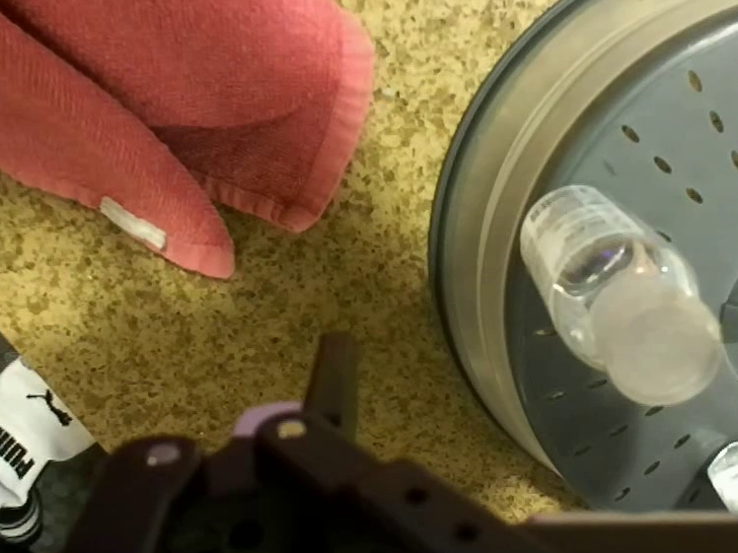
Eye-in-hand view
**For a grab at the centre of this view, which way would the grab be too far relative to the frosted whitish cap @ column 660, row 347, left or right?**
left

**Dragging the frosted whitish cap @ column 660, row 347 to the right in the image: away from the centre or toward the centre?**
away from the centre

